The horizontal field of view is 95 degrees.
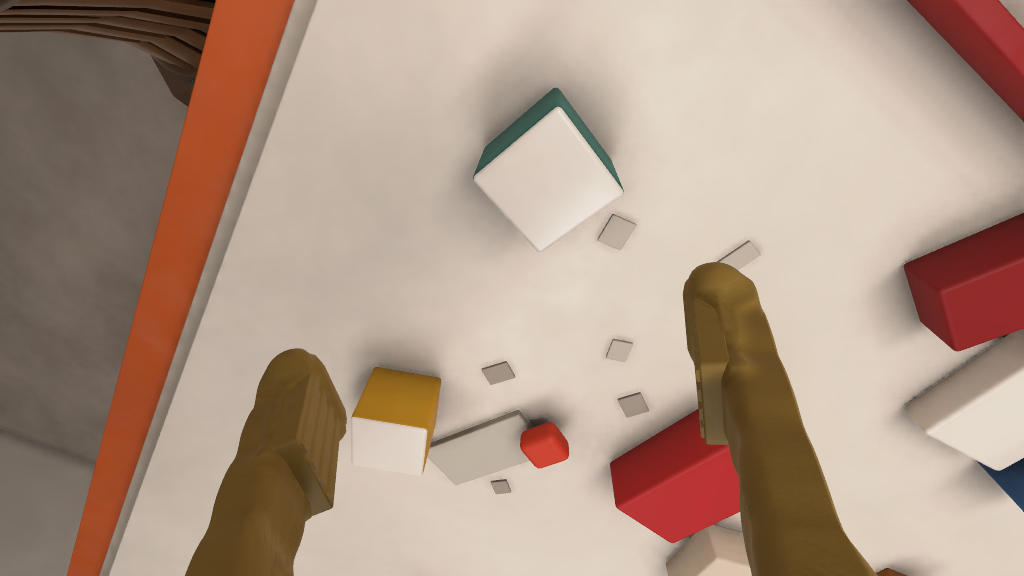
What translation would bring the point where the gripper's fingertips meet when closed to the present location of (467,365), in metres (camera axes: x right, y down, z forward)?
(-0.036, 0.049, 0.268)

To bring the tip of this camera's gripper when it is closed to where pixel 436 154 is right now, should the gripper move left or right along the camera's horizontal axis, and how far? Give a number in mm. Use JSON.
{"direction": "left", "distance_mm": 47}

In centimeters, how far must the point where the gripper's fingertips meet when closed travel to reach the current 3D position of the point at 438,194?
21.0

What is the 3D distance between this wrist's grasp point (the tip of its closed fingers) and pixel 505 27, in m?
0.211

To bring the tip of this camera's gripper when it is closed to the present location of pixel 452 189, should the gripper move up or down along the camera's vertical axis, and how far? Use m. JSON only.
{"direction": "up", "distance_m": 0.085}

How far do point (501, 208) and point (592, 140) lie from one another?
2.57 inches

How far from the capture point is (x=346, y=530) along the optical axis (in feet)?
1.799

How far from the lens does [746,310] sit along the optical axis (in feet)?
0.348

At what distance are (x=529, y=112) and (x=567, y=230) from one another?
0.243ft

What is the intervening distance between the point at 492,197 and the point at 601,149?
0.251 ft

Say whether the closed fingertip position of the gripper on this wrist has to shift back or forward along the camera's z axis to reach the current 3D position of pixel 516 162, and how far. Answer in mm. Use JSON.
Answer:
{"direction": "forward", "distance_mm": 112}

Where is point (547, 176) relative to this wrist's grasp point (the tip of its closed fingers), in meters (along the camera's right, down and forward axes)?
(0.021, -0.077, 0.115)

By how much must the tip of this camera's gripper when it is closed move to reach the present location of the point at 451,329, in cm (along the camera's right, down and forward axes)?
(-4.7, 1.6, 24.8)

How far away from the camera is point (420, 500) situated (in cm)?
50.9

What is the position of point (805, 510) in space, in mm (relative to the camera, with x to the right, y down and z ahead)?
(39, 30, 62)

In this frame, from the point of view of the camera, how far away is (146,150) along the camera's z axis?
47.46 inches

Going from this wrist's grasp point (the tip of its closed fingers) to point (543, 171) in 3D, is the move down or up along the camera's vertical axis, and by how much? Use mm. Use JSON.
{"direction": "up", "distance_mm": 79}

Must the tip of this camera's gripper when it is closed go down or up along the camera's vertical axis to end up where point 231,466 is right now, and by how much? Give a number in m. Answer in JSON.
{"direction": "down", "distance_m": 0.020}

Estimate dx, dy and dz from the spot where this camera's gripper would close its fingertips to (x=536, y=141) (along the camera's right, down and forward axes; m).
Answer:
(0.015, -0.092, 0.105)

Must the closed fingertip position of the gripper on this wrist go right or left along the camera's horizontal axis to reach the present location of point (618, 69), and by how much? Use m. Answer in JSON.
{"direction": "right", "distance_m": 0.065}
